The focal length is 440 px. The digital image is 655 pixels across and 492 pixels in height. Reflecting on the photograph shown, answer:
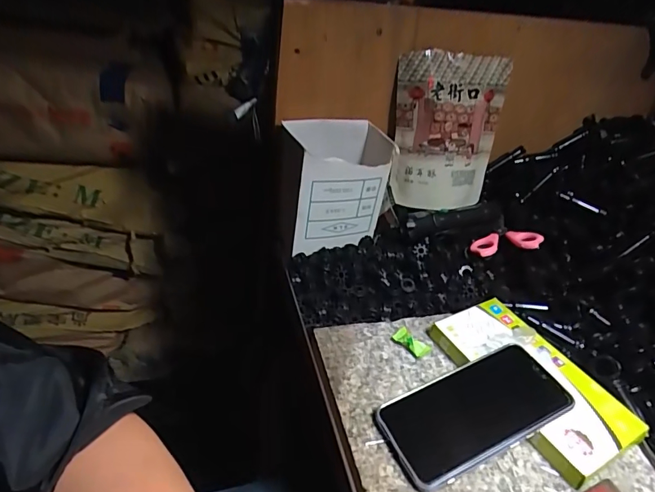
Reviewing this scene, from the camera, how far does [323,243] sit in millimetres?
569

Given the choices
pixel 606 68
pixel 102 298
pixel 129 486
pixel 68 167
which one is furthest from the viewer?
pixel 102 298

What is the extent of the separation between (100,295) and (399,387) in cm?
106.3

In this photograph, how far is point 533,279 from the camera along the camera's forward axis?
544 mm

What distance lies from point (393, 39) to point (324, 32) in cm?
9.6

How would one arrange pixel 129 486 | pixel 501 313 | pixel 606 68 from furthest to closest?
pixel 606 68 → pixel 501 313 → pixel 129 486

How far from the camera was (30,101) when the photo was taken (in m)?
0.86

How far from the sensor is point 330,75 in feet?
1.89

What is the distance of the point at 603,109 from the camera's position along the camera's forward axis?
2.355 ft

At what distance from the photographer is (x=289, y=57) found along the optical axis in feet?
1.74

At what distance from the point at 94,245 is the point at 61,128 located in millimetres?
299

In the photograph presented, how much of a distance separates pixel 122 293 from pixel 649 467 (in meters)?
1.19

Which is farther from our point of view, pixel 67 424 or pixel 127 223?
pixel 127 223

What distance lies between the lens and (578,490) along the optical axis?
346mm

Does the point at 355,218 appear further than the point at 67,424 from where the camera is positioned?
Yes

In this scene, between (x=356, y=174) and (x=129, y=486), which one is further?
(x=356, y=174)

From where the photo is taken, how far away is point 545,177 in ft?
2.15

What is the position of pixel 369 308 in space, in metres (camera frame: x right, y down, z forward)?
(0.048, 0.072, 0.512)

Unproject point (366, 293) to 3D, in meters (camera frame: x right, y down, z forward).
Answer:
(0.046, 0.056, 0.526)

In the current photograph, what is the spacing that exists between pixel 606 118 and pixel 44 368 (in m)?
0.83

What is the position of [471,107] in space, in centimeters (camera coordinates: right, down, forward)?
(18.4, -17.7, 56.7)

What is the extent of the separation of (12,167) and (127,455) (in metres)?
0.93

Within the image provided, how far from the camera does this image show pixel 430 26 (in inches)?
21.61
